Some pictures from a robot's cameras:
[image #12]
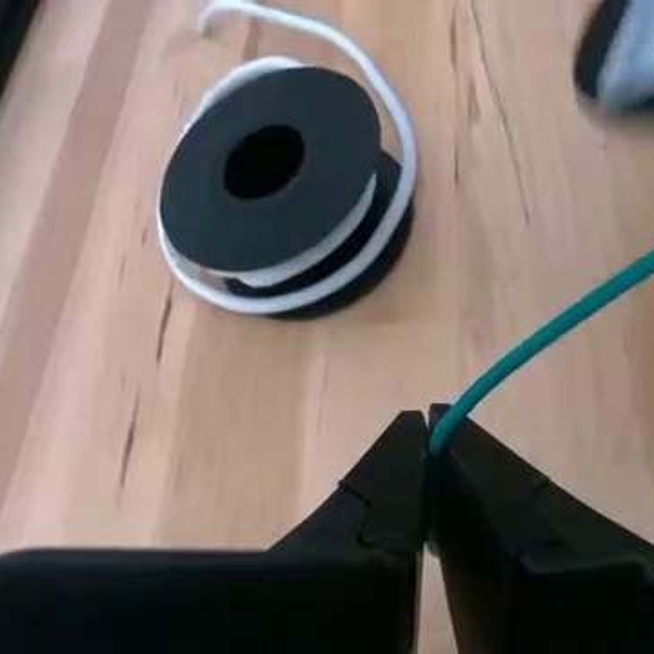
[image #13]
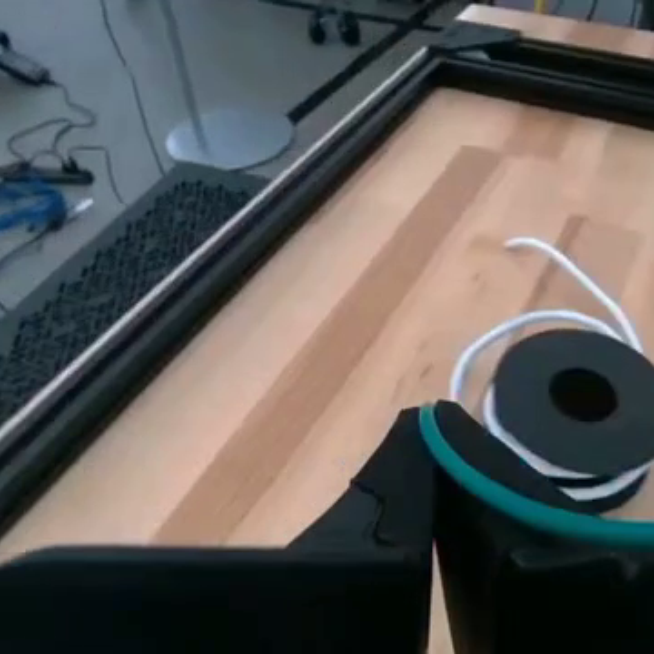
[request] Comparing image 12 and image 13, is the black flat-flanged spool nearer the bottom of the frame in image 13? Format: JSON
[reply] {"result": "yes"}
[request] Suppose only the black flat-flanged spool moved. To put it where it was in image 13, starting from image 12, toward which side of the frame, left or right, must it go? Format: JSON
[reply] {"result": "right"}
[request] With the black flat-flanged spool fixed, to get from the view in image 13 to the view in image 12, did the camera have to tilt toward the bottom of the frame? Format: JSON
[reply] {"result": "yes"}
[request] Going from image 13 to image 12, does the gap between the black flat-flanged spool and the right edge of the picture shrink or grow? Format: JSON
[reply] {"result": "grow"}
